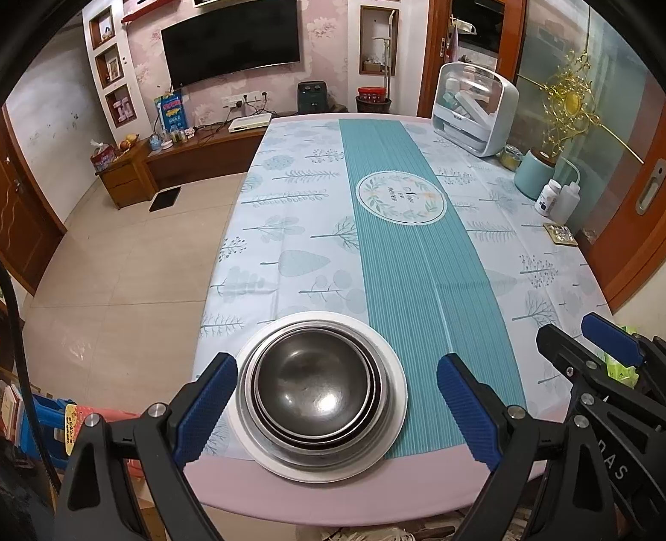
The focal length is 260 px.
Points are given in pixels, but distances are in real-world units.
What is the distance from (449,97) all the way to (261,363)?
88.1cm

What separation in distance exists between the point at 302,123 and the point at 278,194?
436mm

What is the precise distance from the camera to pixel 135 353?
1055 millimetres

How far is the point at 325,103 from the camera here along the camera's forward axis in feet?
5.40

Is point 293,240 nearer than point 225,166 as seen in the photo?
Yes

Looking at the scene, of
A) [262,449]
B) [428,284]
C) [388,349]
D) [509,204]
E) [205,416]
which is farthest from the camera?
[509,204]

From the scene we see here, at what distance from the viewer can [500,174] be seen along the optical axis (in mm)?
639

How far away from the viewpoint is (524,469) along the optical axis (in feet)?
0.14

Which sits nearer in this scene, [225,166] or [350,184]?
[350,184]

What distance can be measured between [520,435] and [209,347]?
0.38 metres

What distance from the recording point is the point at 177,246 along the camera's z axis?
149.3 centimetres

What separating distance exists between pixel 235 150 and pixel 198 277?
3.454 ft

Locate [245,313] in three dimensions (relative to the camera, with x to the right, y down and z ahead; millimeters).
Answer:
(-132, 64, 379)

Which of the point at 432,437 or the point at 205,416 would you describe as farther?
the point at 432,437

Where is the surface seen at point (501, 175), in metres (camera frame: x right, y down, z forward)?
(0.504, -0.294, 0.636)

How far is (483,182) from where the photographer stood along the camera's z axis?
60.1 cm

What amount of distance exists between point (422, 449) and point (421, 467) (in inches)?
0.98

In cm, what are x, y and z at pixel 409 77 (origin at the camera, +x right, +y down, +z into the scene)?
(55.8, -144.4, 150.5)

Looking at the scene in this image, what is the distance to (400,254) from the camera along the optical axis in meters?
0.44

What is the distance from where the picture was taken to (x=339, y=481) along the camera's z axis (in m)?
0.24

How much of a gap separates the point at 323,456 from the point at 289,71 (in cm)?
223.3

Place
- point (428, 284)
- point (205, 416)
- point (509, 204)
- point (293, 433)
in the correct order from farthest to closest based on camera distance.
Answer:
point (509, 204) → point (428, 284) → point (293, 433) → point (205, 416)

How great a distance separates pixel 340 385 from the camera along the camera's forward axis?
241mm
